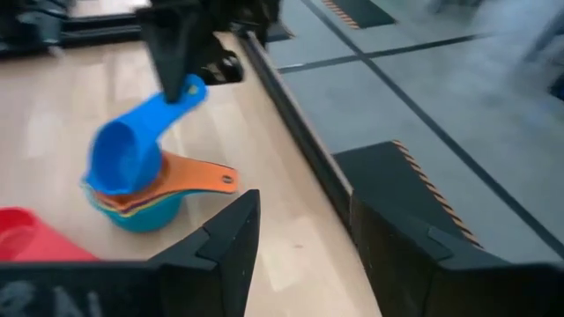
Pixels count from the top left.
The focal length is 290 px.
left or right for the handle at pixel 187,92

Going by the photo, left.

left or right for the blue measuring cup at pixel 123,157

Going by the photo, left.

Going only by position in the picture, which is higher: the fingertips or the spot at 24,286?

In the picture, the fingertips appear higher than the spot at 24,286.

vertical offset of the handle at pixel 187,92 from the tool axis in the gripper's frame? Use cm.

Approximately 2.4 cm up.

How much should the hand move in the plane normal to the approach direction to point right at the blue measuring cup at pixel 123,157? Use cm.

It's 15.3 cm left and 3.3 cm down in the gripper's frame.

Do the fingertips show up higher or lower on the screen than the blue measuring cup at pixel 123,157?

In the frame, the fingertips appear lower than the blue measuring cup at pixel 123,157.

